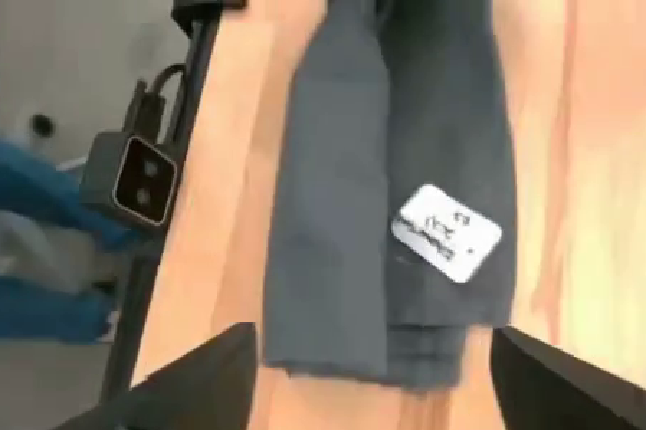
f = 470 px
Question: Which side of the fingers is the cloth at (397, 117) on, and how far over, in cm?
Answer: 2.5 centimeters right or so.

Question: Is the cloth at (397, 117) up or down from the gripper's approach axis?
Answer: Go up.

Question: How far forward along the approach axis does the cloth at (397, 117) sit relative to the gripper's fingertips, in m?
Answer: 0.186 meters.

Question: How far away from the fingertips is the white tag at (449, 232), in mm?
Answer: It's 149 millimeters.

